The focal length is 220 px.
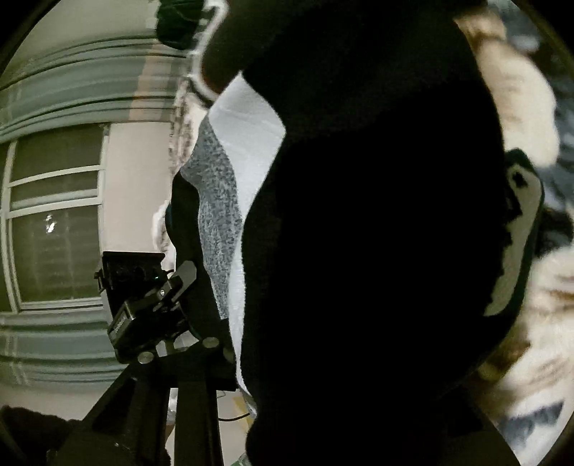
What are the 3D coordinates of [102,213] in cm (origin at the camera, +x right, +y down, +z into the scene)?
(-142.2, -22.1, 124.4)

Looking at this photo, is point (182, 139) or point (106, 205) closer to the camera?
point (182, 139)

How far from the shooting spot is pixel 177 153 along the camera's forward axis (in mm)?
884

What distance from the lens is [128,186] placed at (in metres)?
1.316

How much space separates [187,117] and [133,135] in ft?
3.476

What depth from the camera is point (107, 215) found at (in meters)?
1.266

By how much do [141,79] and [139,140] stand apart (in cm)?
57.9

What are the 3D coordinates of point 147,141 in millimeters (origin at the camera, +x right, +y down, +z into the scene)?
(-1088, -784, 1334)

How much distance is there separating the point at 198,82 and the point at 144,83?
5.877 ft

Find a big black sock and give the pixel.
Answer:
(366, 251)

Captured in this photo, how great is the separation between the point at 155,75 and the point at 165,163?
85.9 centimetres

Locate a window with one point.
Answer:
[54, 222]

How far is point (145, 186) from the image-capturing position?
1.369 metres

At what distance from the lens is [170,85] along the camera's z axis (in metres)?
1.298

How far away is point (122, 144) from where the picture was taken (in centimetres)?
125.0

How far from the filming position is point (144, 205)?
54.35 inches

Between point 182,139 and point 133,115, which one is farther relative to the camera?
point 133,115

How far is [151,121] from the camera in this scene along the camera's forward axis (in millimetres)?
1329
